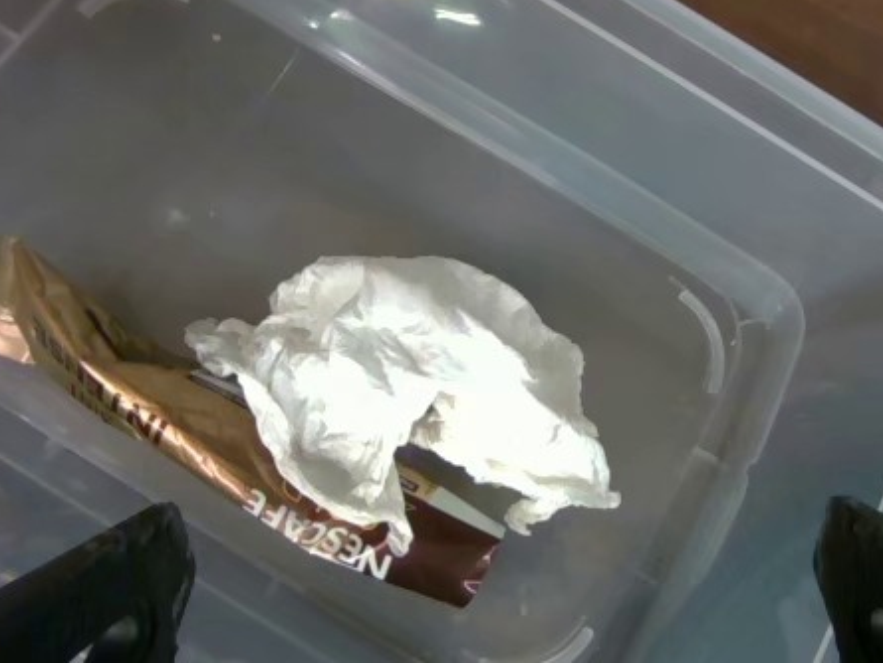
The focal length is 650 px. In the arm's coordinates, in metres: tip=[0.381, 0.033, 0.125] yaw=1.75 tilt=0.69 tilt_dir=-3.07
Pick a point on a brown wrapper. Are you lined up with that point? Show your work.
Brown wrapper: at (38, 322)
Where the gripper would land if lowered vertically: (474, 493)
Error right in the image ≈ -0.128 m
Error up in the image ≈ 0.049 m
Image right, in the arm's axes = (cos(yaw), sin(yaw)) = (cos(1.75), sin(1.75)) = (-0.178, 0.984)
Image up, in the arm's axes = (-sin(yaw), cos(yaw)) = (-0.984, -0.178)
Move = error right * image right + error up * image up = -0.128 * (-0.178, 0.984) + 0.049 * (-0.984, -0.178) = (-0.025, -0.135) m
Goal = tip + move = (0.381, 0.033) + (-0.025, -0.135) = (0.356, -0.102) m
Distance to move = sqrt((-0.025)^2 + (-0.135)^2) = 0.137 m
Lined up (within 0.02 m)? 0.137 >= 0.02, so no
